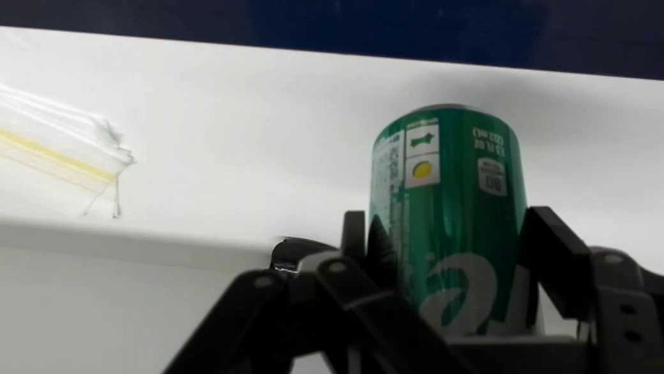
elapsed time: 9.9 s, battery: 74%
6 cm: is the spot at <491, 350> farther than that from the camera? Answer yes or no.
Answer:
yes
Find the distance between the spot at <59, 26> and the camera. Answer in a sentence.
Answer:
Measured from the camera, the spot at <59, 26> is 22.9 cm away.
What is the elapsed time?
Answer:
The elapsed time is 9.9 s.
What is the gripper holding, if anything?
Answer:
The gripper is holding a green can.
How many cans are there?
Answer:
One can
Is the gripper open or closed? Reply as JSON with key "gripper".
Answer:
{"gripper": "closed"}
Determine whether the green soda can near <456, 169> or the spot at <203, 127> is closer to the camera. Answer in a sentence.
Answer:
Between the green soda can near <456, 169> and the spot at <203, 127>, the lens is nearest to the green soda can near <456, 169>.
